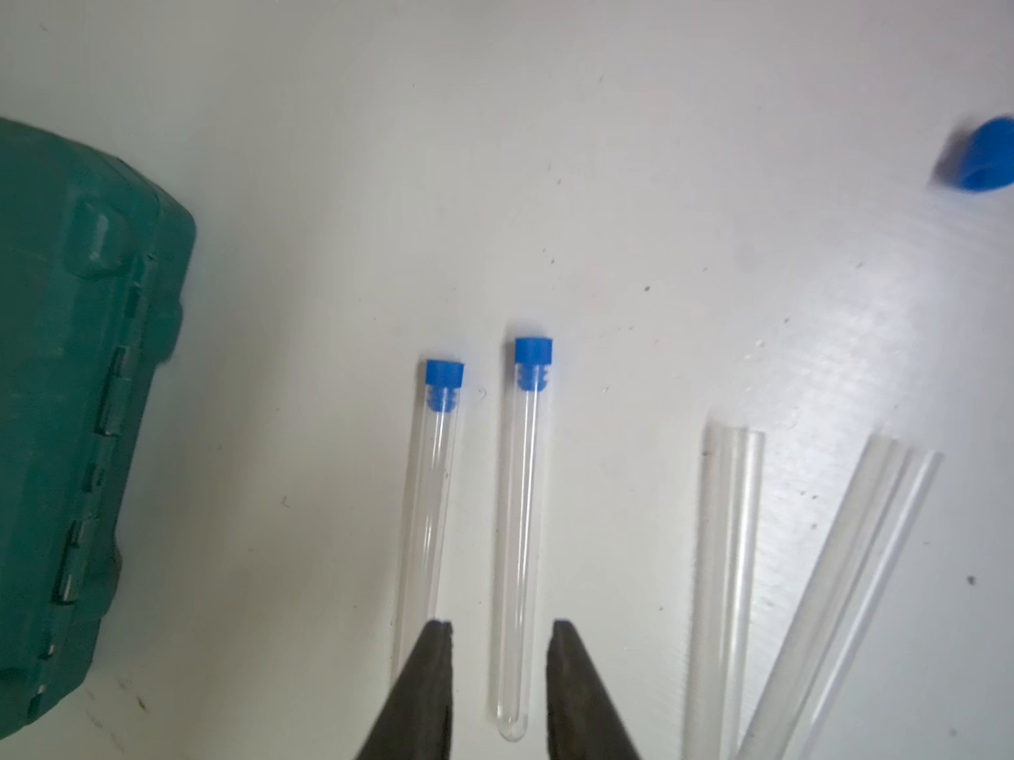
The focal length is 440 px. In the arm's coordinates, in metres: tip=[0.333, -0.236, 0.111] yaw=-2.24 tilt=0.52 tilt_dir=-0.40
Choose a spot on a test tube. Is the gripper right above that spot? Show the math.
Test tube: pixel (533, 349)
Where the gripper would land: (534, 526)
Gap right in the image ≈ 0.001 m
Gap up in the image ≈ 0.070 m
Image right, in the arm's axes = (cos(yaw), sin(yaw)) = (cos(-2.24), sin(-2.24)) = (-0.620, -0.784)
Image up, in the arm's axes = (-sin(yaw), cos(yaw)) = (0.784, -0.620)
Move = gap right × image right + gap up × image up = 0.001 × (-0.620, -0.784) + 0.070 × (0.784, -0.620) = (0.054, -0.044) m
Goal = tip + move = (0.333, -0.236) + (0.054, -0.044) = (0.387, -0.280) m
Distance to move = √(0.054² + (-0.044)²) = 0.070 m
Lined up (within 0.02 m)? 0.070 ≥ 0.02, so no
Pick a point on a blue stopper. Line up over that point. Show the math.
Blue stopper: pixel (990, 168)
Where the gripper would land: (534, 526)
Gap right in the image ≈ 0.165 m
Gap up in the image ≈ 0.127 m
Image right, in the arm's axes = (cos(yaw), sin(yaw)) = (cos(-2.24), sin(-2.24)) = (-0.620, -0.784)
Image up, in the arm's axes = (-sin(yaw), cos(yaw)) = (0.784, -0.620)
Move = gap right × image right + gap up × image up = 0.165 × (-0.620, -0.784) + 0.127 × (0.784, -0.620) = (-0.003, -0.208) m
Goal = tip + move = (0.333, -0.236) + (-0.003, -0.208) = (0.330, -0.444) m
Distance to move = √((-0.003)² + (-0.208)²) = 0.208 m
Already lined up (within 0.02 m)? 0.208 ≥ 0.02, so no
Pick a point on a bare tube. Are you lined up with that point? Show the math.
Bare tube: pixel (889, 483)
Where the gripper would land: (534, 526)
Gap right in the image ≈ 0.137 m
Gap up in the image ≈ 0.019 m
Image right, in the arm's axes = (cos(yaw), sin(yaw)) = (cos(-2.24), sin(-2.24)) = (-0.620, -0.784)
Image up, in the arm's axes = (-sin(yaw), cos(yaw)) = (0.784, -0.620)
Move = gap right × image right + gap up × image up = 0.137 × (-0.620, -0.784) + 0.019 × (0.784, -0.620) = (-0.070, -0.119) m
Goal = tip + move = (0.333, -0.236) + (-0.070, -0.119) = (0.263, -0.355) m
Distance to move = √((-0.070)² + (-0.119)²) = 0.138 m
Lined up (within 0.02 m)? 0.138 ≥ 0.02, so no
